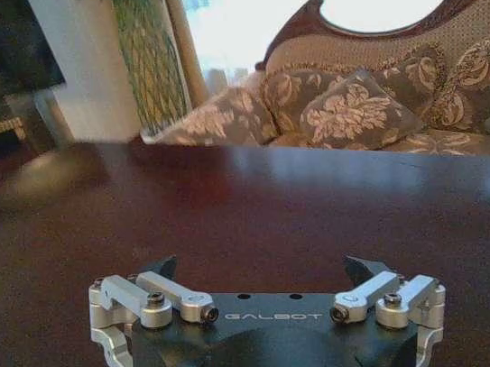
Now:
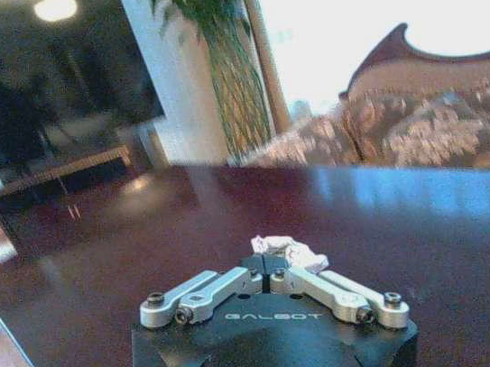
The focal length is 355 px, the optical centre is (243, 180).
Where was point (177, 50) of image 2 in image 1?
[76, 6]
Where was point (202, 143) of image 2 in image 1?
[111, 115]
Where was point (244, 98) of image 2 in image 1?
[156, 66]
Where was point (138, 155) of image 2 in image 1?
[35, 128]
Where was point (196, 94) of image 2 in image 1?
[102, 59]
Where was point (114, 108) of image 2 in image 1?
[1, 71]
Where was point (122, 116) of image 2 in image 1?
[12, 81]
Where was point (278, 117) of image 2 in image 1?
[193, 86]
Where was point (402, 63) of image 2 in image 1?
[317, 37]
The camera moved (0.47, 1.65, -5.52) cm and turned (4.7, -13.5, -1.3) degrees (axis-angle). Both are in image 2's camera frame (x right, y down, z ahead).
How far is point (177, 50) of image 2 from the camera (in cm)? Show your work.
Match in image 1: (76, 6)
Lens distortion: small
Without the rotation = (76, 6) rotated by (-4.7, 13.5, 1.3) degrees = (177, 50)
Disparity in x = 177 - 177 = 0 px, too small to triangulate
Depth by eye ~ 267.1 cm
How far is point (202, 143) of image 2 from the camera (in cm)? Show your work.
Match in image 1: (111, 115)
Lens distortion: small
Without the rotation = (111, 115) rotated by (-4.7, 13.5, 1.3) degrees = (202, 146)
Disparity in y = 146 - 143 = 3 px, too small to triangulate
Depth by eye ~ 292.9 cm
